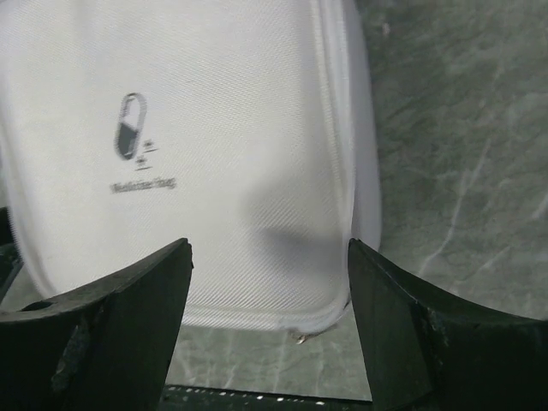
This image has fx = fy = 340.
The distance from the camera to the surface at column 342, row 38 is 147 mm.
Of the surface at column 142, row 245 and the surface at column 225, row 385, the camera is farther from the surface at column 225, row 385.
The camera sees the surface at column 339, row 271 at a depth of 164 mm.
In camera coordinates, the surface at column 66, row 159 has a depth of 226 mm.
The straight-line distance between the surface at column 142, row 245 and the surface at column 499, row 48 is 253 mm.
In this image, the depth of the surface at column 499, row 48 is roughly 203 mm.
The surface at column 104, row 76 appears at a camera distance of 199 mm.
